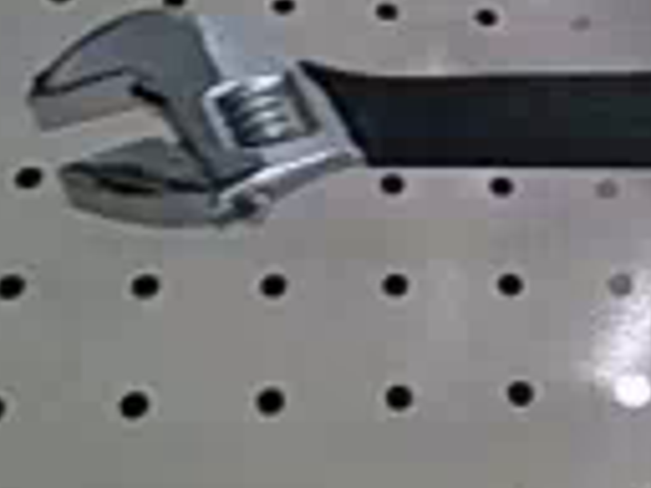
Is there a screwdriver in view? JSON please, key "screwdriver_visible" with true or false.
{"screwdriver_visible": false}
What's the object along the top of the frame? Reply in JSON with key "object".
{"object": "adjustable wrench"}
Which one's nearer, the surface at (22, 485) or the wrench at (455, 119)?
The wrench at (455, 119) is nearer the lens.
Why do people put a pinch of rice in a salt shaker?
The rice absorbs moisture so the salt doesn't clump.
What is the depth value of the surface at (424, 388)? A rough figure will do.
Estimated at 10 inches.
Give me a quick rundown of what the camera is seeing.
An adjustable wrench with a metal head and a dark handle lies across the upper part of the view, jaws facing left. Behind it is a grey surface with rows of round dark holes, like a pegboard. There's a bright glare spot near the lower right, and the image is fairly blurry.
